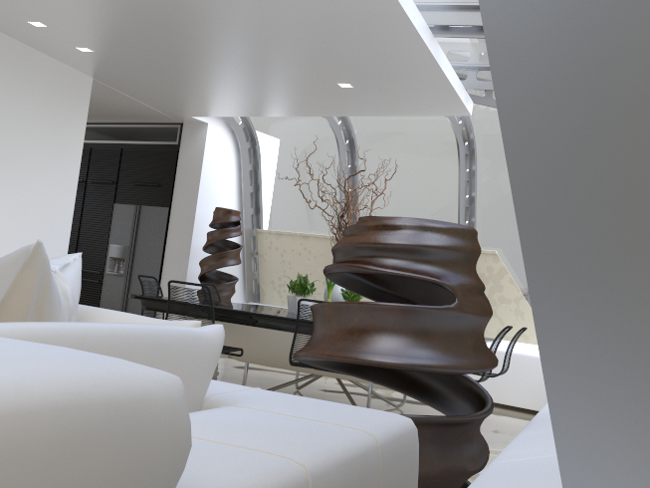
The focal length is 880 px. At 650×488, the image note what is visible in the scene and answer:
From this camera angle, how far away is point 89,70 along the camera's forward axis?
8888mm

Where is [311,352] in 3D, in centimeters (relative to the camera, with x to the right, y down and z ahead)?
(-4, 34, 277)

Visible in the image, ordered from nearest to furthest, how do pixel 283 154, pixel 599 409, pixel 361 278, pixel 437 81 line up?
pixel 599 409 → pixel 361 278 → pixel 437 81 → pixel 283 154

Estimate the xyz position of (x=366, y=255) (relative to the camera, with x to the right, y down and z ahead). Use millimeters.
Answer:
(130, 36, 2782)

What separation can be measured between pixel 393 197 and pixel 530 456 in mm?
8905

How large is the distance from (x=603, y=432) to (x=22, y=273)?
1202mm

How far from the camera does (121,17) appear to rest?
6.88 metres

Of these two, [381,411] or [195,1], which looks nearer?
[381,411]

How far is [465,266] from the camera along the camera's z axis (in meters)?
2.82

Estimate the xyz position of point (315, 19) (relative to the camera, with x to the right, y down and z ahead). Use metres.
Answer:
(-0.07, -1.61, 6.35)

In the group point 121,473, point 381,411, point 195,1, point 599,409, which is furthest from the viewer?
point 195,1

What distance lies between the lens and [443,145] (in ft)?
33.8

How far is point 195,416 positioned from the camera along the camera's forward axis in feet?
5.56

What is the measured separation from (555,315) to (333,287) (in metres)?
7.51

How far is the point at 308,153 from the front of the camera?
11337 millimetres

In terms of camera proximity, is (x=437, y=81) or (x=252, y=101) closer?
(x=437, y=81)

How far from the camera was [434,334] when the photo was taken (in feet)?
8.83

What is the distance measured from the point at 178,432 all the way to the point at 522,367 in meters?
8.99

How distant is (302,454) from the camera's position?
150 centimetres

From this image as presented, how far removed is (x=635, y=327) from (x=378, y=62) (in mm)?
7039

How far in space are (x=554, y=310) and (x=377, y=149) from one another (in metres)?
10.4

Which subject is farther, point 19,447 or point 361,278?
point 361,278

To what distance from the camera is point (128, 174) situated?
11674 millimetres
